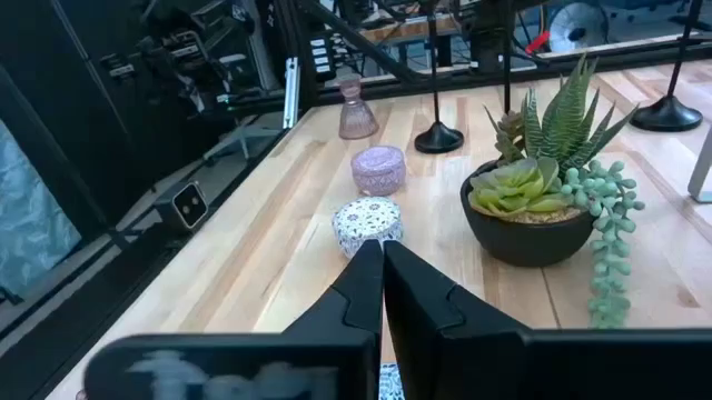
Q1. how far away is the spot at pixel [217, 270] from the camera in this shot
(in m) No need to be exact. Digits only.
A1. 0.36

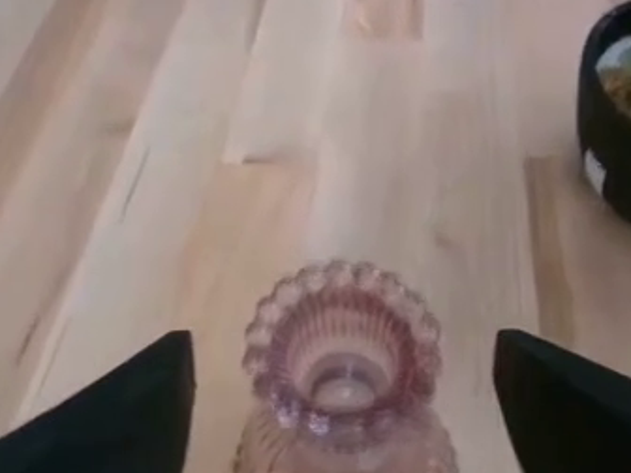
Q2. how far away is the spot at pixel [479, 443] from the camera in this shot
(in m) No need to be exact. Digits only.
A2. 0.19

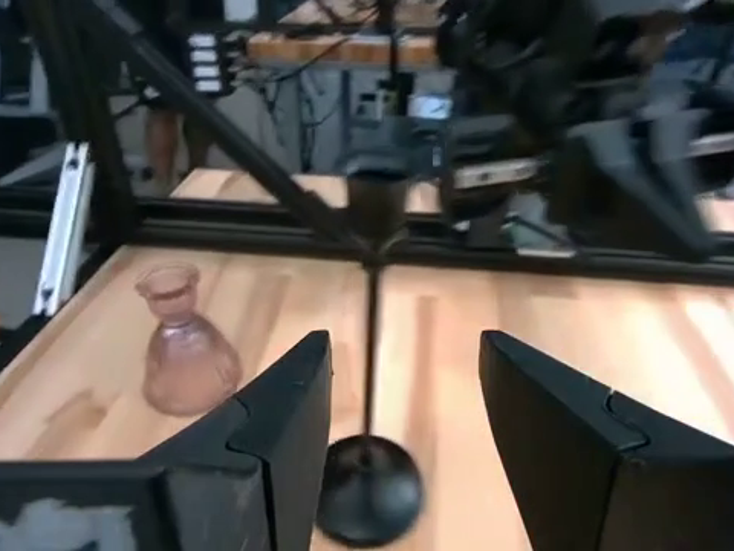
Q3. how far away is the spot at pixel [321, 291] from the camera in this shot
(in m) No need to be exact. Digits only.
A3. 0.44

